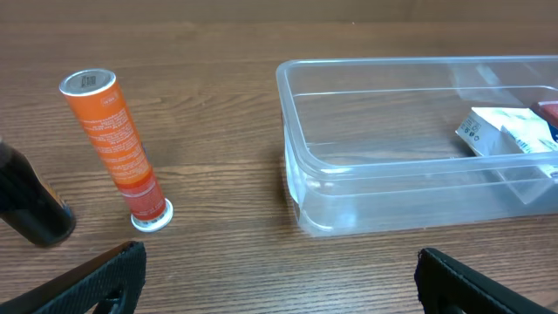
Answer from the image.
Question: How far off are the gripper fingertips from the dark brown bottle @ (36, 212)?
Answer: 20.4 centimeters.

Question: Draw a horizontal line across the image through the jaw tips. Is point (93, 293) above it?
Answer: Nope.

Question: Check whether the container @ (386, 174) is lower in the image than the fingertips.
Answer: Nope.

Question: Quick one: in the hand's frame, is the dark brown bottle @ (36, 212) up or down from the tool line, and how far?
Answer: Down 5.1 centimeters.

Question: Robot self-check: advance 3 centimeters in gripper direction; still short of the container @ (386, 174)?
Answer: Yep.

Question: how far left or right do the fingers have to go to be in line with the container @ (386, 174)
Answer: Right 6.8 centimeters.

